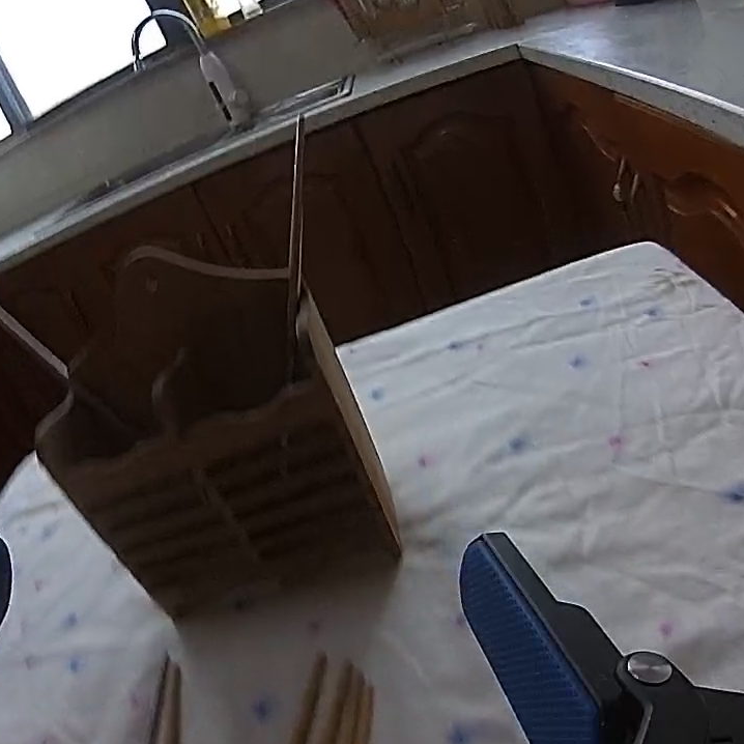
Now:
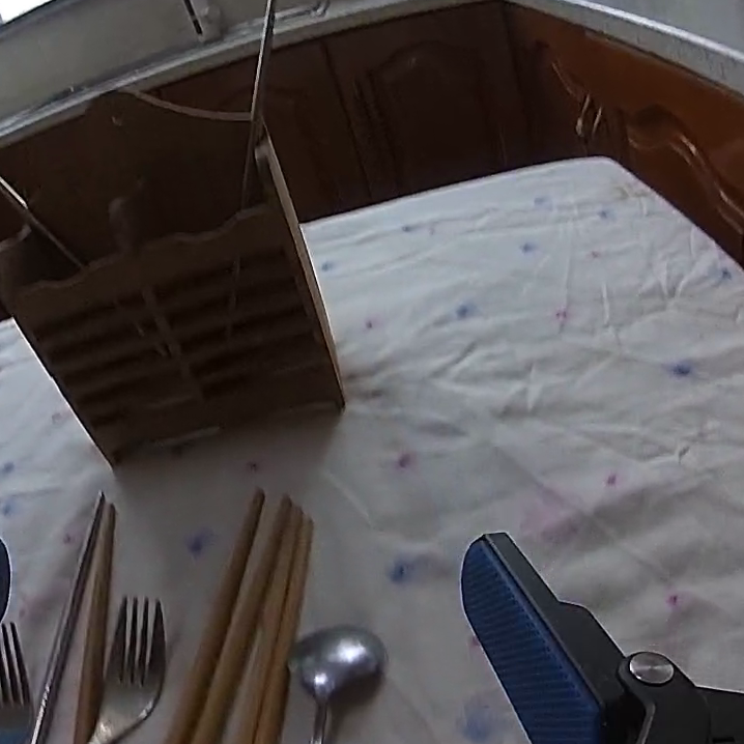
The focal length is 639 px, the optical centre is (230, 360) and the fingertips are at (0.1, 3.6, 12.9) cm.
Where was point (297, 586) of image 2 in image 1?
out of view
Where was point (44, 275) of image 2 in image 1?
[92, 450]
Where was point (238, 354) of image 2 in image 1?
[294, 521]
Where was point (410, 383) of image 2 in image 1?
[466, 531]
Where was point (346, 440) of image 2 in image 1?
[404, 597]
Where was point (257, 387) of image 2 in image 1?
[314, 546]
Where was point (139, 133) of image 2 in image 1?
[175, 296]
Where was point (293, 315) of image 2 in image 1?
[345, 482]
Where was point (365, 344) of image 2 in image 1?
[419, 486]
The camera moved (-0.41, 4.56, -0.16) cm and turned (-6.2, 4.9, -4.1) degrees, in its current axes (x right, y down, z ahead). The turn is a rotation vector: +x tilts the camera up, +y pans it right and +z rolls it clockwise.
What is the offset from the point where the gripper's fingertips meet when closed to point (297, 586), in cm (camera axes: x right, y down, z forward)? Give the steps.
Same point in image 1: out of view, so can't triangulate
Depth ≈ 22.9 cm
Right of the camera ≈ 2.5 cm
Down from the camera ≈ 8.5 cm
From the fingertips = (right, down, depth) − fingertips = (2.5, 8.5, 22.9) − (0.1, 3.6, 12.9) = (2.4, 4.9, 10.0) cm
Between the fingers? no
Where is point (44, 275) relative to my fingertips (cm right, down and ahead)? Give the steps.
Same point in image 1: (92, 450)
Lens distortion: small
Corrected for the turn = (92, 450) rotated by (6.2, -4.9, 4.1) degrees = (31, 369)
Disparity in y = 369 − 275 = 94 px
Pixels from centre = 369 − 360 = 9 px
Depth = (focal length × move down − pixels from centre × move ahead) / disparity = (639 × 4.56 − 9 × (-0.16)) / 94 = (2913.84 − (-1.44)) / 94 = 2915.28 / 94 = 31.0 cm
Right of the camera ≈ -9.4 cm
Down from the camera ≈ -4.3 cm
From the fingertips = (right, down, depth) − fingertips = (-9.4, -4.3, 31.0) − (0.1, 3.6, 12.9) = (-9.5, -7.9, 18.1) cm
Between the fingers? no
